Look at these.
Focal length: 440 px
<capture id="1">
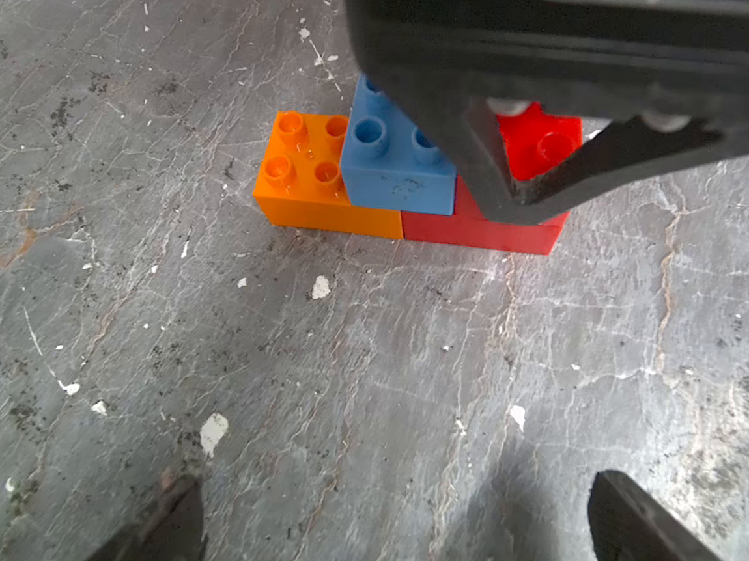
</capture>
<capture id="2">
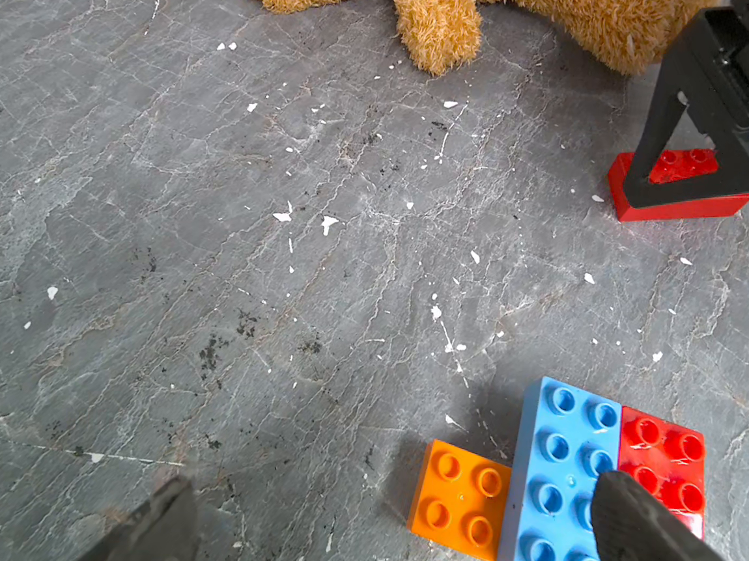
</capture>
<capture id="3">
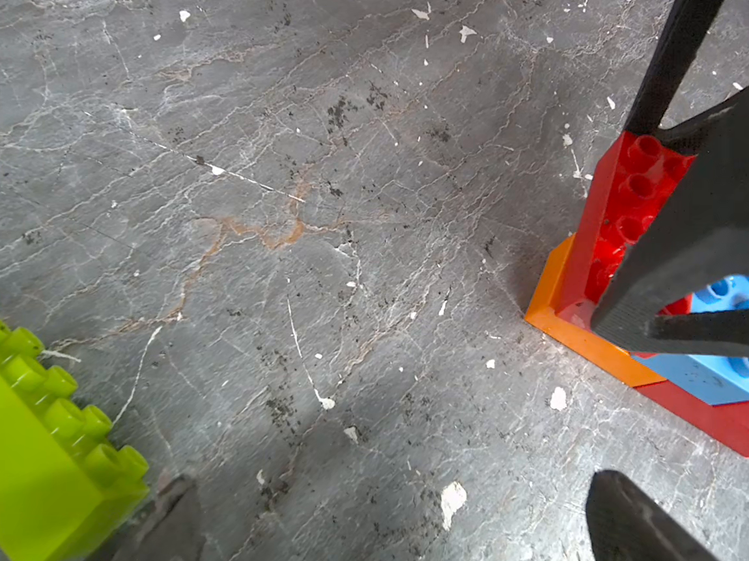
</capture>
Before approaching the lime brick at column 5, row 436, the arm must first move 9.5 centimeters to the left and 0.5 centimeters up.
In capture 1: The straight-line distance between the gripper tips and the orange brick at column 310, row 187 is 9.0 centimeters.
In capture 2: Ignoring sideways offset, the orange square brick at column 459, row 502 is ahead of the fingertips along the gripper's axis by 4.7 centimeters.
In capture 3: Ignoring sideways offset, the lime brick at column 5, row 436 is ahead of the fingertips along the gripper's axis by 1.3 centimeters.
